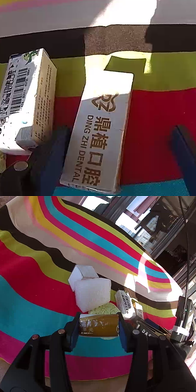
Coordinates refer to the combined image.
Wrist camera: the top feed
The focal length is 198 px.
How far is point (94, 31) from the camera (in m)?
0.195
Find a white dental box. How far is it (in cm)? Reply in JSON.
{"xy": [100, 132], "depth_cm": 10.7}
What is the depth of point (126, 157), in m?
0.113
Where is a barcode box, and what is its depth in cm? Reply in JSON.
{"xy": [26, 100], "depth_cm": 11.3}
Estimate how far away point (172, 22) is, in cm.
20.3
